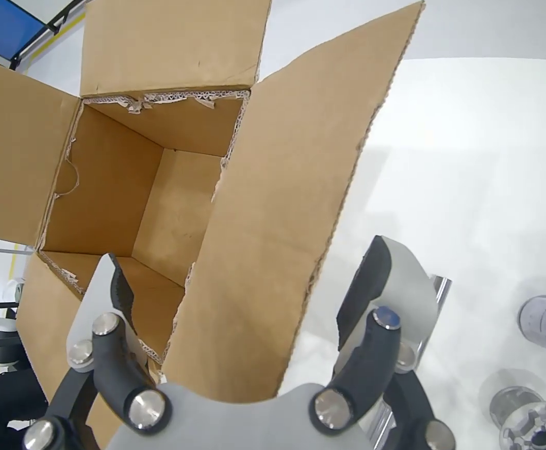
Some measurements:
What's the range from the camera to the spot at (416,207) (meters)?
Approximately 0.275m.
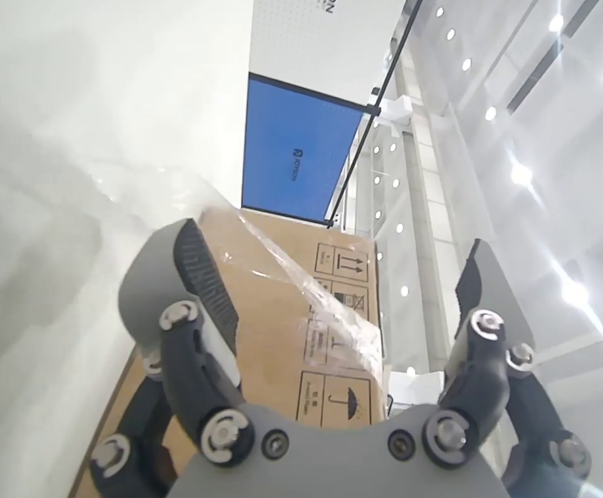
What's the range from the camera to the spot at (264,448) (meters)?
Approximately 0.063m.
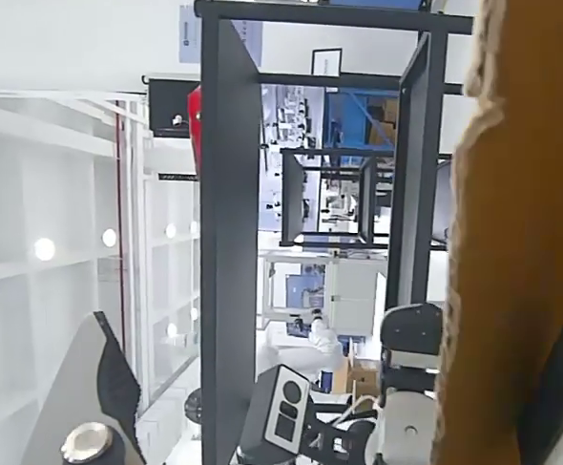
What's the range from the camera to the spot at (331,19) (meters)?
Approximately 0.716m.
